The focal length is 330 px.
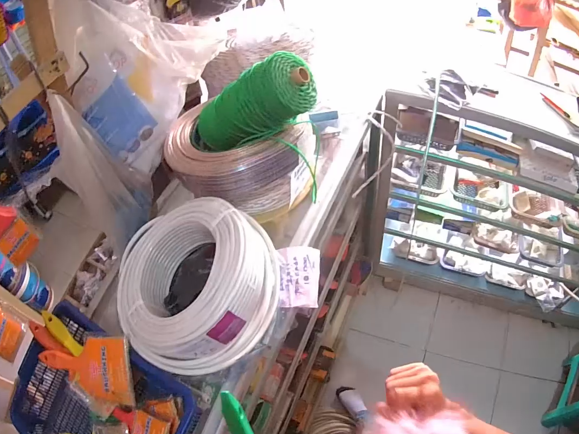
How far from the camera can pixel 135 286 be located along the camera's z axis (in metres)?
0.449

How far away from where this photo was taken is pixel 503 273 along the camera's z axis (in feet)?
4.378

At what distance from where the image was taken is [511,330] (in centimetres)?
121.2

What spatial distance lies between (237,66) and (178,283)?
496 mm

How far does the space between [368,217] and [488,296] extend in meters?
0.744

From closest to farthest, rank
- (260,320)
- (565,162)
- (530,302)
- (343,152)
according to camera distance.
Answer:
(260,320), (343,152), (565,162), (530,302)

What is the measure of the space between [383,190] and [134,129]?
0.853m

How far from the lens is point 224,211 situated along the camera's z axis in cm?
44.5

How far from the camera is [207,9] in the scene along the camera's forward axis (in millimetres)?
628

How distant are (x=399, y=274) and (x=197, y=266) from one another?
1.231 meters

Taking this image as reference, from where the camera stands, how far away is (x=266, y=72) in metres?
0.438

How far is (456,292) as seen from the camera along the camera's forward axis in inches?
53.96

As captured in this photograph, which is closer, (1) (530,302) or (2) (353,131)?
(2) (353,131)

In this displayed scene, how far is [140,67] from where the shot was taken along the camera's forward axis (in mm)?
511

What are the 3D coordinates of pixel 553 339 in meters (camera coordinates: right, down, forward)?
(1.202, 0.550, 1.092)

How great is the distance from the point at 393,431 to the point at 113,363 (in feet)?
1.253

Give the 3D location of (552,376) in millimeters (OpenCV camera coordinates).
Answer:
(1205, 729, 1050)

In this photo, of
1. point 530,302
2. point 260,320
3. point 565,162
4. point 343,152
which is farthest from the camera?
point 530,302

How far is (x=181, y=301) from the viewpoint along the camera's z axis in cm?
44.4

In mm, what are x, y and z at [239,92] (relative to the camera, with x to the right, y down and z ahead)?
(-80, -189, 479)

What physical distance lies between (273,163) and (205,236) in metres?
0.153
